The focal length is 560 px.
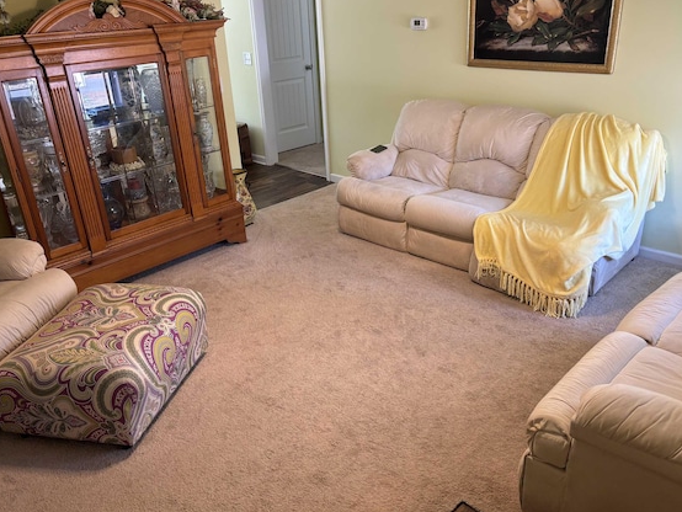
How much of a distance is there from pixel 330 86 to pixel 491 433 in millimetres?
3908

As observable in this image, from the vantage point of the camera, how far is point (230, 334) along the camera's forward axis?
126 inches

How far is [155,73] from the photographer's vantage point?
3.68 meters

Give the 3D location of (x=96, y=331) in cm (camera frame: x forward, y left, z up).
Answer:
(252, 110, -34)

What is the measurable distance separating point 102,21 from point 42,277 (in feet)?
4.97

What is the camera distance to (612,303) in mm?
3293

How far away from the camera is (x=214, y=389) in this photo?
2756mm

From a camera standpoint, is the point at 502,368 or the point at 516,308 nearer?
the point at 502,368

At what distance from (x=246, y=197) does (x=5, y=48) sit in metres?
2.03

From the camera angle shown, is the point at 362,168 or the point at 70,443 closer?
the point at 70,443

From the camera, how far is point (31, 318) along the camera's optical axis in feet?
8.90

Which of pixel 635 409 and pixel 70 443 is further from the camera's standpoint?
pixel 70 443

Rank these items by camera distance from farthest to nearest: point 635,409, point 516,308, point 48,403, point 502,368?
point 516,308 > point 502,368 > point 48,403 > point 635,409

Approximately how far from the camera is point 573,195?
348 cm

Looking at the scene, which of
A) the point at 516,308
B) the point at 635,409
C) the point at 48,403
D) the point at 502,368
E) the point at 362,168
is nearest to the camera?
the point at 635,409

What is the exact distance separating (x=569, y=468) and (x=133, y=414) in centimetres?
168

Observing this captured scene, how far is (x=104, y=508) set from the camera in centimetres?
213

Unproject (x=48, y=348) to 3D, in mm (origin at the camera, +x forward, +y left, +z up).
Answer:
(2420, 1259, -401)

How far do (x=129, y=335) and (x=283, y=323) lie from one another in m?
0.99

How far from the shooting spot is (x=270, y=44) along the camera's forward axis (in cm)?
617

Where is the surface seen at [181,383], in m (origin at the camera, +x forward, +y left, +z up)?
(2.81, 0.80, -0.64)

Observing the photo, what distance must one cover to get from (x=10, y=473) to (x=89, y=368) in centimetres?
56

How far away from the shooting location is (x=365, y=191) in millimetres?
4154
